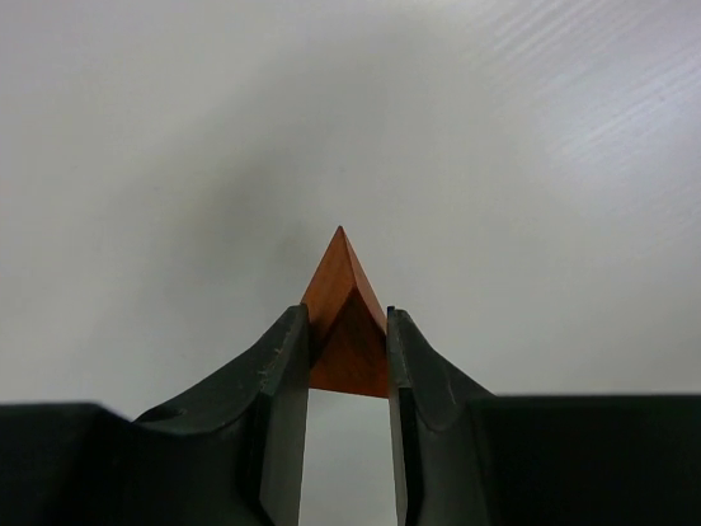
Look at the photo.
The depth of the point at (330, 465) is 28.9 cm.
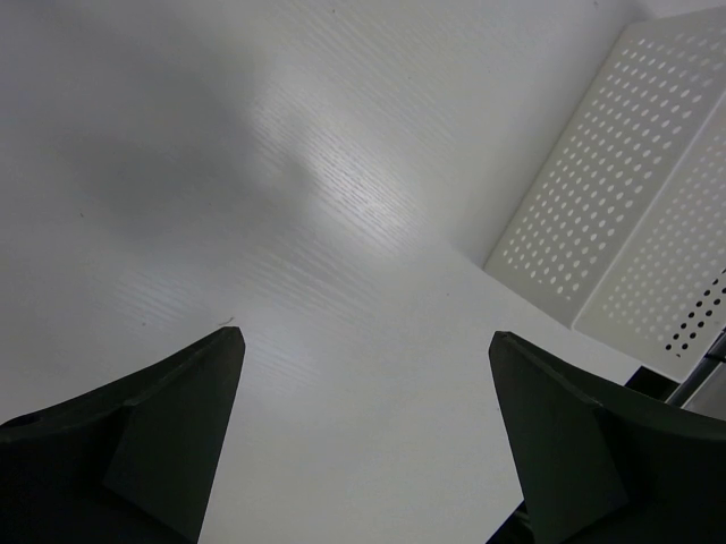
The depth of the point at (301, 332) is 31.7 cm.
